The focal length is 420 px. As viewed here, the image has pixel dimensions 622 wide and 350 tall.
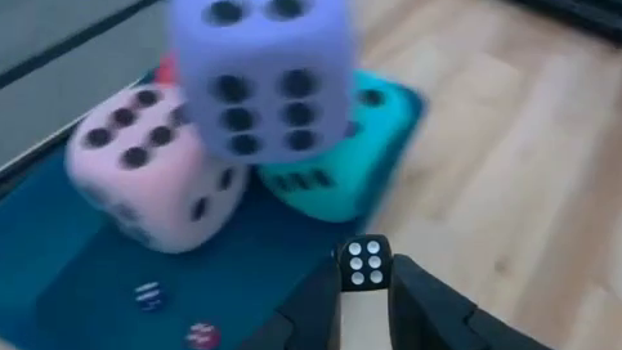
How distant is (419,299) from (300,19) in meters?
0.135

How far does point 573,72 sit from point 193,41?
39.5 centimetres

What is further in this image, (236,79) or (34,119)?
(34,119)

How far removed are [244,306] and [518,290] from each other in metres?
0.185

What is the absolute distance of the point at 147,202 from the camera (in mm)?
230

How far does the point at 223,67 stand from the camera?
0.574 ft

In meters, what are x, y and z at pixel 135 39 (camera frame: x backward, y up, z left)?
(-1.788, 0.561, 0.724)

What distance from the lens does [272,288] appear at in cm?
27.1

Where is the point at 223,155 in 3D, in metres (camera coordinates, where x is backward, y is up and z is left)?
(-0.220, 0.010, 0.045)

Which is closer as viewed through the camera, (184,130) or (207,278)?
(184,130)

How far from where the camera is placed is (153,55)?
5.653ft

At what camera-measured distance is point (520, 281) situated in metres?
0.278

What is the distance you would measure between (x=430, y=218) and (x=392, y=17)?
0.839 ft

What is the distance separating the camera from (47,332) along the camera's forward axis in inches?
9.96

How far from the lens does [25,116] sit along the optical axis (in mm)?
1523

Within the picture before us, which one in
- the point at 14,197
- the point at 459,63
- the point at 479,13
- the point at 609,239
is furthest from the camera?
the point at 479,13

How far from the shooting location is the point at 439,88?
395 mm

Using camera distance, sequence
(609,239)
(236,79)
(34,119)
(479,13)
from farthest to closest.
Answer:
(34,119), (479,13), (609,239), (236,79)

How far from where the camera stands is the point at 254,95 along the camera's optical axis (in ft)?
0.613

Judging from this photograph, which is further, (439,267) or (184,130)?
(439,267)

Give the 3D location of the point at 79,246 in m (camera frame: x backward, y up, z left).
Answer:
(-0.285, -0.049, 0.157)

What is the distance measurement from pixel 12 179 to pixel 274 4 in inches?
9.61

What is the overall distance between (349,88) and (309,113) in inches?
0.87
